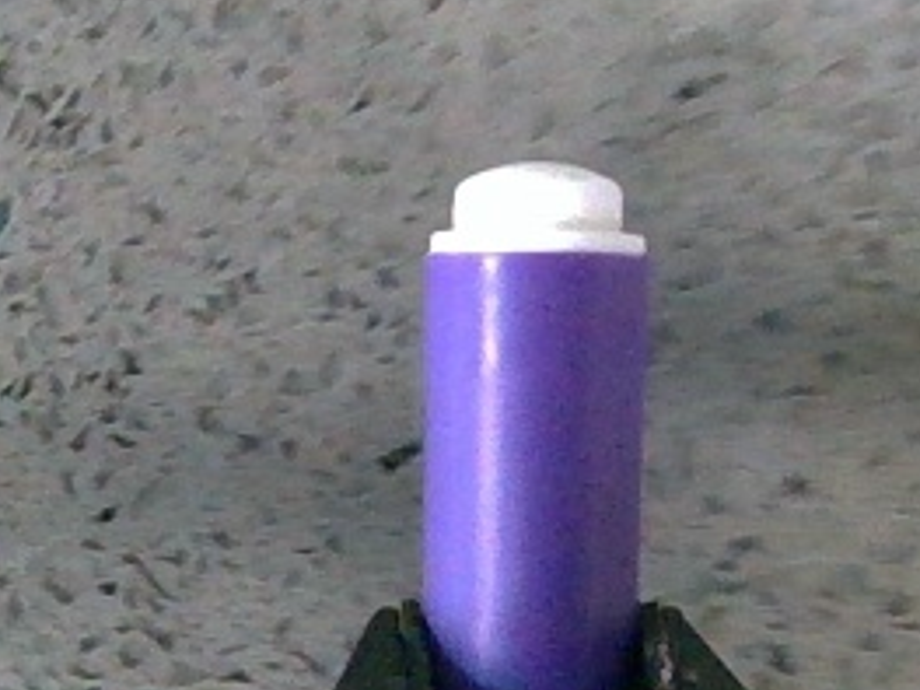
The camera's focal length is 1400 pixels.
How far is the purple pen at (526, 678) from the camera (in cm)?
9.1
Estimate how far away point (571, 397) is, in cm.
8.9
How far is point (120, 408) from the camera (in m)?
0.121
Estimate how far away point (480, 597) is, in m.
0.092
